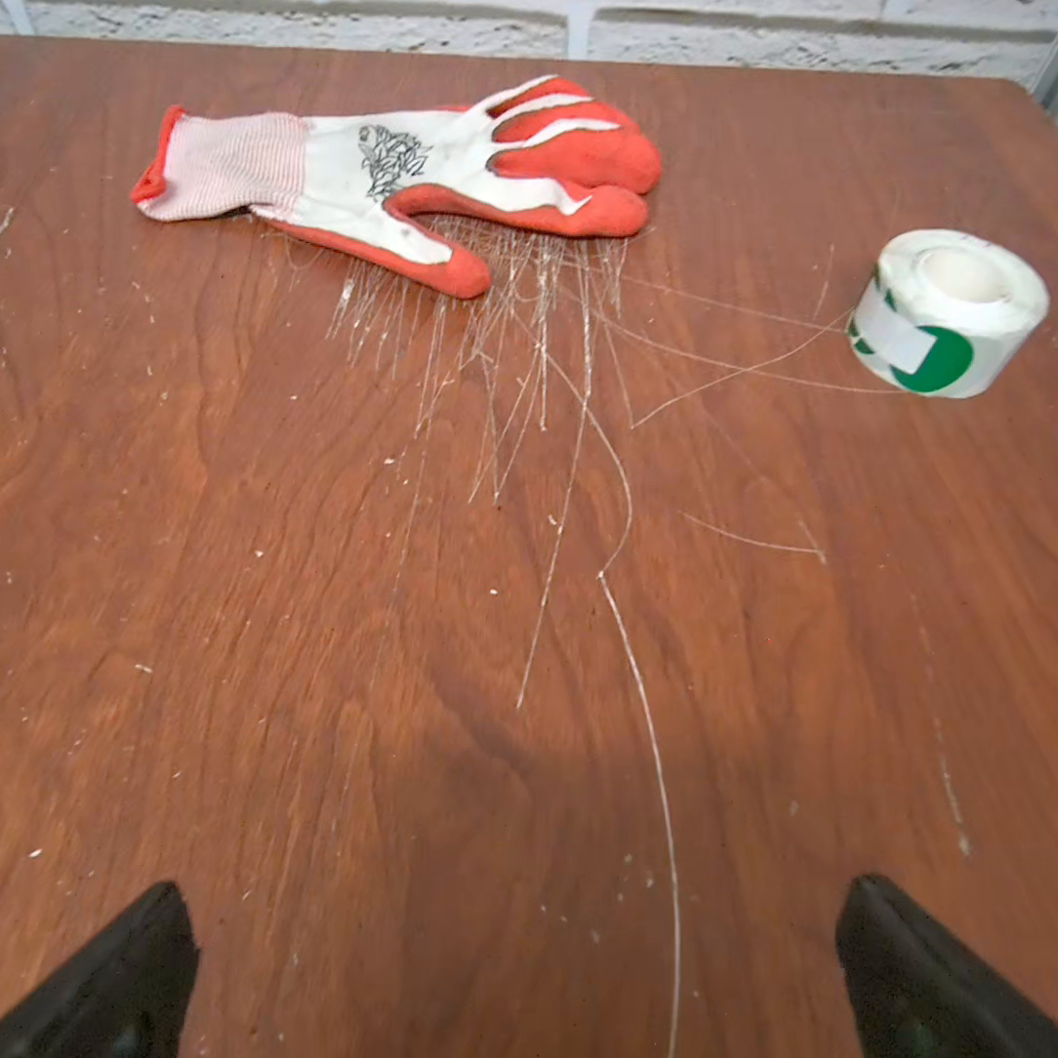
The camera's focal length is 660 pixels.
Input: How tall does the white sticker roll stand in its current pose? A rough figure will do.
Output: 28 mm
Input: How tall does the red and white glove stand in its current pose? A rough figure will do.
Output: 24 mm
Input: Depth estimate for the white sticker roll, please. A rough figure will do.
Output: 218 mm
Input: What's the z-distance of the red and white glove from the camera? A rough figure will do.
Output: 280 mm
